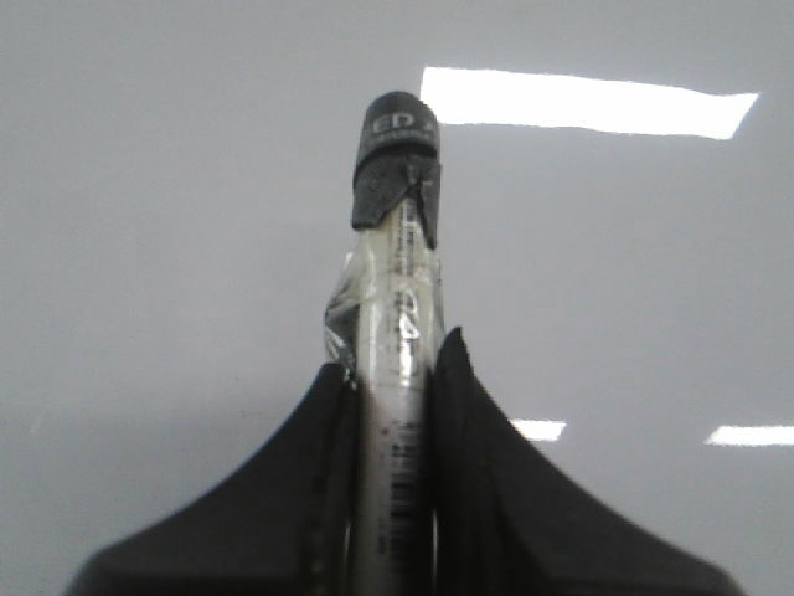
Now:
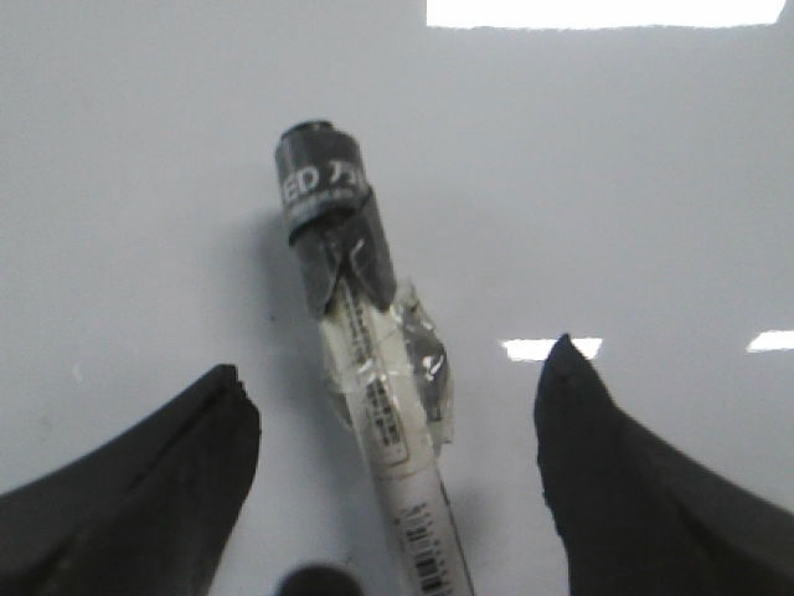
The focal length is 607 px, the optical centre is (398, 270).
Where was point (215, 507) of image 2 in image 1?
on the gripper
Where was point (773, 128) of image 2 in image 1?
[605, 386]
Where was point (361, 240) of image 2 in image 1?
moved
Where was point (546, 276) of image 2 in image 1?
hidden
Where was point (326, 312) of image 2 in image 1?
moved
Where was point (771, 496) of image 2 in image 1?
out of view
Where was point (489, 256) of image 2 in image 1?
hidden
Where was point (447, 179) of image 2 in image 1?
hidden
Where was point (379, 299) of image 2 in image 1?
moved
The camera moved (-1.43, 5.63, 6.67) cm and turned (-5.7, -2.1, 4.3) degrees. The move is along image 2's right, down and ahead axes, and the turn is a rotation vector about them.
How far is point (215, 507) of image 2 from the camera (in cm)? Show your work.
Same point in image 1: it moves with the camera, so can't triangulate
Depth ≈ 9.9 cm
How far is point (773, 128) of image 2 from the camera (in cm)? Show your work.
Same point in image 1: (605, 386)
Lens distortion: small
With the camera's turn undone = (605, 386) rotated by (5.7, 2.1, -4.3) degrees = (633, 309)
Disparity in y = 309 - 128 = 181 px
Pixels from centre = 309 - 270 = 39 px
Depth = (focal length × move down - pixels from centre × move ahead) / disparity = (607 × 5.63 - 39 × 6.67) / 181 = (3417.41 - 260.13) / 181 = 3157.28 / 181 = 17.4 cm
